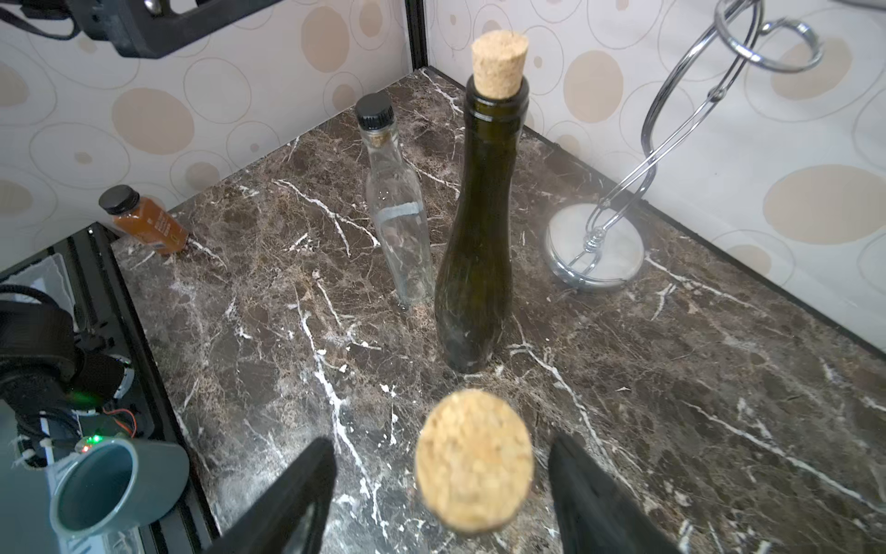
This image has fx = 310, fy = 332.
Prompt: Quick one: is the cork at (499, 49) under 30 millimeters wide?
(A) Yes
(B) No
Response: A

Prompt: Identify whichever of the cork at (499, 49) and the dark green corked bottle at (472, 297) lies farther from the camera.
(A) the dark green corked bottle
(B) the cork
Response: A

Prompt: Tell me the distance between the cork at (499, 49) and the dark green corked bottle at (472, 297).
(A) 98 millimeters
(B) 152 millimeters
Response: B

